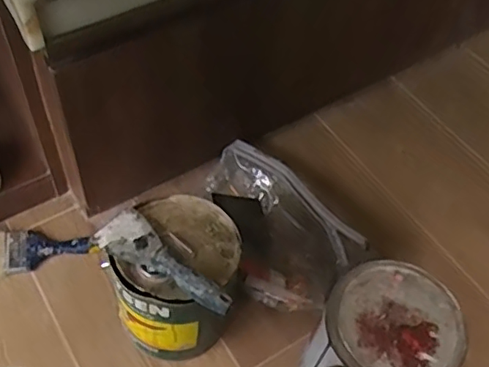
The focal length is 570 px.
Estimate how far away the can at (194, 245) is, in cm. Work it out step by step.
Opposite edges: (174, 194), (174, 361)
Physical span ≈ 22.9 cm
Span in pixels = 361 - 194 = 167 px
Distance from the camera = focal length * physical span / span in pixels = 570 * 22.9 / 167 = 78.2 cm
